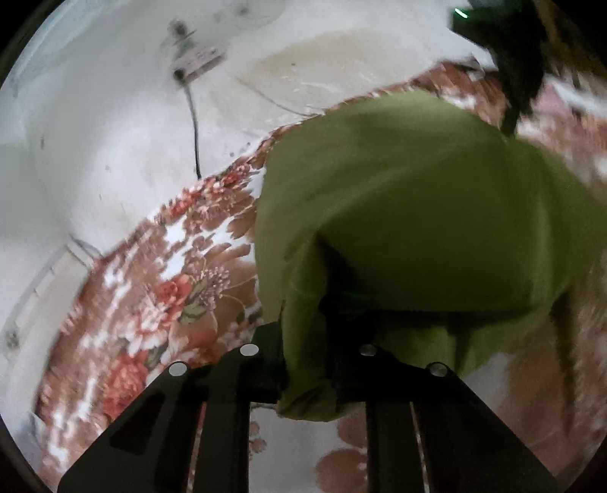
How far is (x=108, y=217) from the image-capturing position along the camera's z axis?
0.718 m

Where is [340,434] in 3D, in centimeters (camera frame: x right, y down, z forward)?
(2.1, 11.5, 11.1)

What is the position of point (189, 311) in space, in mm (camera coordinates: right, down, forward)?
(-158, 84, 279)

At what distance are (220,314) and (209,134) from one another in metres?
0.648

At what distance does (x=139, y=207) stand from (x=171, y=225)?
313 millimetres

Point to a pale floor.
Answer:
(95, 133)

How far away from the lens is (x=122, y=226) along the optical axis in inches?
29.76

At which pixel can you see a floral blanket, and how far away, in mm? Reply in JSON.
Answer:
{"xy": [171, 284], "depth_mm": 359}

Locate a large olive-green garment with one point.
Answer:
(417, 209)

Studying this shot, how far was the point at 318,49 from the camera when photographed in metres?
0.548

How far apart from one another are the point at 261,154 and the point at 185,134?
296 millimetres

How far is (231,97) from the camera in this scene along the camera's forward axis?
1.979 ft

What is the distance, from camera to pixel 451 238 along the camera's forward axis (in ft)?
0.323

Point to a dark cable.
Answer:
[195,125]

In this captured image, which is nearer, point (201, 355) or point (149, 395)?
point (149, 395)

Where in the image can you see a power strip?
(199, 57)

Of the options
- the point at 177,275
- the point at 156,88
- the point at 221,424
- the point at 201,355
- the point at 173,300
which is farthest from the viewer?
the point at 156,88

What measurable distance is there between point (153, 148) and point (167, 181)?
13.7cm

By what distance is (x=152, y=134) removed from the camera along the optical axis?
1.981ft

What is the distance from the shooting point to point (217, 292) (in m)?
0.288

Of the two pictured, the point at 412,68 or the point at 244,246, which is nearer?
the point at 244,246

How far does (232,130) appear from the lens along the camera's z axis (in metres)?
0.667
